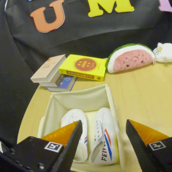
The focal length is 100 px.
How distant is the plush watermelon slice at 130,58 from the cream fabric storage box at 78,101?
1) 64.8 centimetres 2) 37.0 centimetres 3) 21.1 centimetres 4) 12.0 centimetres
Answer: 2
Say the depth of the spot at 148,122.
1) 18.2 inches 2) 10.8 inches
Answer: 2
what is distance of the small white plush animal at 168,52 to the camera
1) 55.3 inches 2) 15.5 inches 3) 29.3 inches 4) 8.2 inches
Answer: 2
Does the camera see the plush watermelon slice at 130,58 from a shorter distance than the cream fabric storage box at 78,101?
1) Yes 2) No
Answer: 2
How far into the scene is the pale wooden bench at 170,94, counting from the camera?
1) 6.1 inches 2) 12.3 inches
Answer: 2
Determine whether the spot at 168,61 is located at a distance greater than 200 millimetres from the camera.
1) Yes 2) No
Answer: 1
